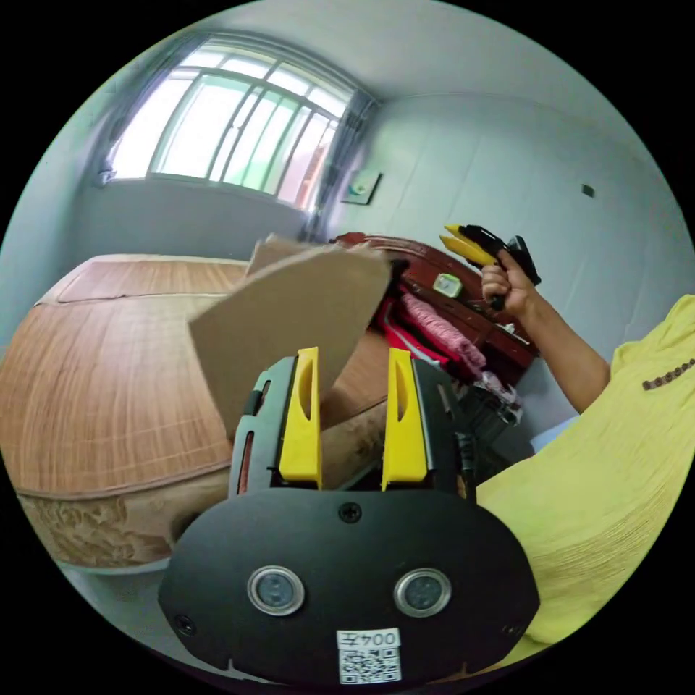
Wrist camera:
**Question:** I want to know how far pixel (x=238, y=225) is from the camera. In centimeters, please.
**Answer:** 244 cm.

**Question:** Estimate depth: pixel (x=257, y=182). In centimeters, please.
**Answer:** 237 cm.

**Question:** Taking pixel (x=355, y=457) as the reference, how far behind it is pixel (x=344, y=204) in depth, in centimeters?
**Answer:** 239 cm.

